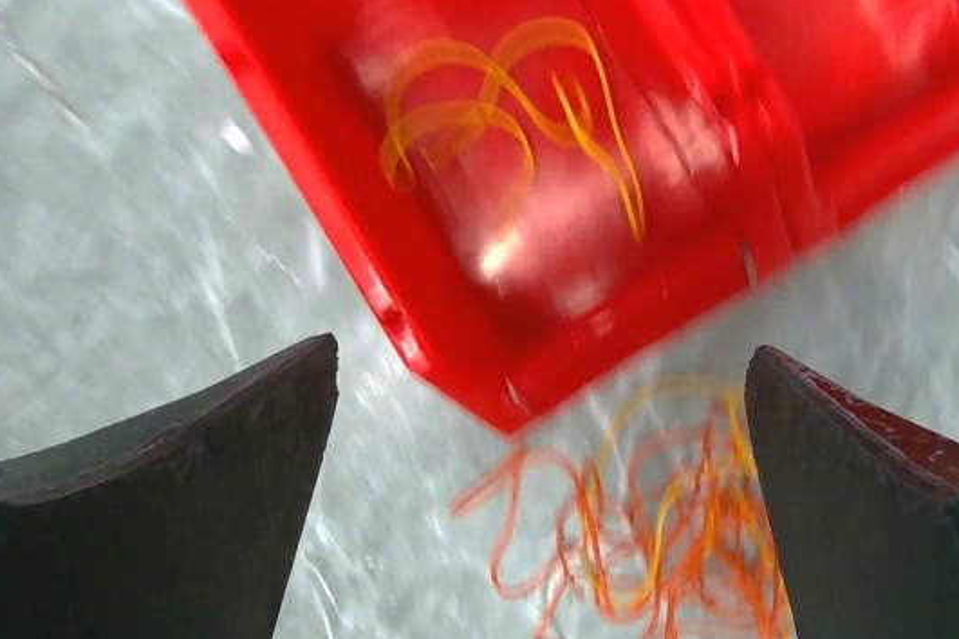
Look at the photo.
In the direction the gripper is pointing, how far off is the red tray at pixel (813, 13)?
Approximately 17.0 centimetres.
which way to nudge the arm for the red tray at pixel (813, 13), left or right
Right.
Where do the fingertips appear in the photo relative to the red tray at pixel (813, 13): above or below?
Below.
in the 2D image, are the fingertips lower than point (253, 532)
No.
